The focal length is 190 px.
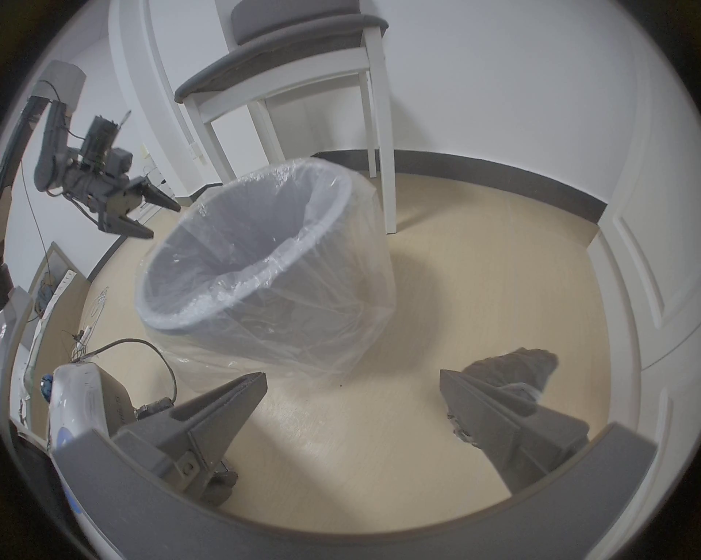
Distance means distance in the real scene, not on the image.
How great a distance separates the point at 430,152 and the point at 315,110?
0.503 m

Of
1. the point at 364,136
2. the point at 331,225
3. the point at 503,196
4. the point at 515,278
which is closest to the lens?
the point at 331,225

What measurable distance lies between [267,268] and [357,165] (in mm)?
816

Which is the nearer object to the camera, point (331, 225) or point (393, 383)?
point (331, 225)

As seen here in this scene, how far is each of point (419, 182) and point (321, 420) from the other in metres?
0.730

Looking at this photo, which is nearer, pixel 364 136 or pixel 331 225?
pixel 331 225

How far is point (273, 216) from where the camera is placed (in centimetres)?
24.3

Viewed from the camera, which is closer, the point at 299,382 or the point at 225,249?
the point at 225,249

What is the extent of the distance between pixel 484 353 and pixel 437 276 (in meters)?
0.169

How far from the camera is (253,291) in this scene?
0.284 feet

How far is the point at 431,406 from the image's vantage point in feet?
0.735

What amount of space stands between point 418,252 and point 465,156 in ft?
1.483

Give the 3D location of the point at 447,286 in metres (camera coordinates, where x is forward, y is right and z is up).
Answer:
(0.339, 0.186, -0.013)

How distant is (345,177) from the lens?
15.5cm

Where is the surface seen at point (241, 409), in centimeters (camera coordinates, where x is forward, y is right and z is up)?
(6.2, -4.5, -5.4)

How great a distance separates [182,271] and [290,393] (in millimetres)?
235

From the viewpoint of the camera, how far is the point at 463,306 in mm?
308

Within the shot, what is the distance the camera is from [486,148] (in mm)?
460

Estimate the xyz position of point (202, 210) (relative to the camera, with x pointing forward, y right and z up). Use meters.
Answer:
(0.193, -0.187, 0.087)

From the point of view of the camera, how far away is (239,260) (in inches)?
9.43

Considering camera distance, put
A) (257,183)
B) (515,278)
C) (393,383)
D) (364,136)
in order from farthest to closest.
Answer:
(364,136)
(515,278)
(393,383)
(257,183)

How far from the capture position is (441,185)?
584mm

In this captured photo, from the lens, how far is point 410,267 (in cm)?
38.4
